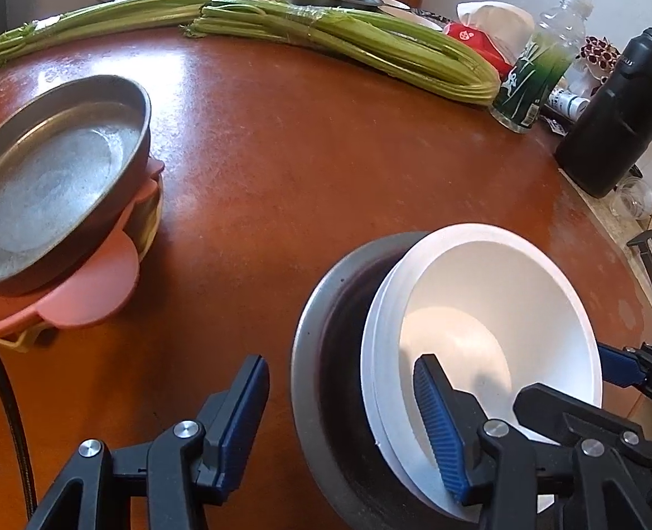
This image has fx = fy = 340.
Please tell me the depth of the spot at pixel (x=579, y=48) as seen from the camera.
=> 26.6 centimeters
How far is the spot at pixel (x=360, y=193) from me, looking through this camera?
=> 22.7 centimeters
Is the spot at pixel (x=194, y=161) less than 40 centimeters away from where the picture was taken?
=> Yes
